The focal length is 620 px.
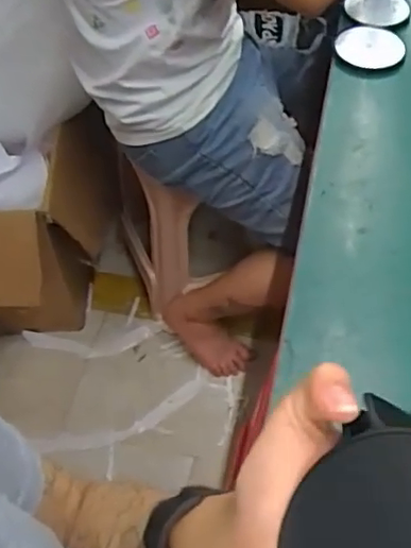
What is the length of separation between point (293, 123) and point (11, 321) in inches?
31.22

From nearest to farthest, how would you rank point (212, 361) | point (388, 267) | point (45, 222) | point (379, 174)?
point (388, 267) → point (379, 174) → point (45, 222) → point (212, 361)

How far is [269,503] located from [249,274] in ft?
2.97

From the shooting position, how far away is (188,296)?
51.43 inches

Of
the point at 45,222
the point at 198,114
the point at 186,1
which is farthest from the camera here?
the point at 45,222

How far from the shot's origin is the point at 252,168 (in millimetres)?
1001

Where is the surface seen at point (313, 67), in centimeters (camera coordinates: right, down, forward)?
(20.5, -39.2, 114.7)

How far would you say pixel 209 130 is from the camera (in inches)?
39.29

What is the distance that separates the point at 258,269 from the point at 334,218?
0.48 m

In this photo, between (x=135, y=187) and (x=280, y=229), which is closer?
(x=280, y=229)

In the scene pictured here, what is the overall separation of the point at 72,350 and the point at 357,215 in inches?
35.56

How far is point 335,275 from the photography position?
0.65 meters

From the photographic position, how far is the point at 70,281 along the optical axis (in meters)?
1.30

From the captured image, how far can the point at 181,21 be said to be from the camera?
882mm

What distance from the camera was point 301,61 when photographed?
1.14m

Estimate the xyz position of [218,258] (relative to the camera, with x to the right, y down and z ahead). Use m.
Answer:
(0.035, -0.042, 1.659)

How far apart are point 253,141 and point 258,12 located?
35.4cm

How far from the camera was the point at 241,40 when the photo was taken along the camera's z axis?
101.9cm

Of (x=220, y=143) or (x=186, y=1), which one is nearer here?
(x=186, y=1)

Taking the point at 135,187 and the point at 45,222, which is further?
the point at 135,187

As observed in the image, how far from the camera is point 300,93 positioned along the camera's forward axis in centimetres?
115.3

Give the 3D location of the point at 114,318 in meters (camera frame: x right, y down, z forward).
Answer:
(-0.215, 0.103, 1.469)

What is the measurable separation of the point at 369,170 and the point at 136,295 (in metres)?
0.87
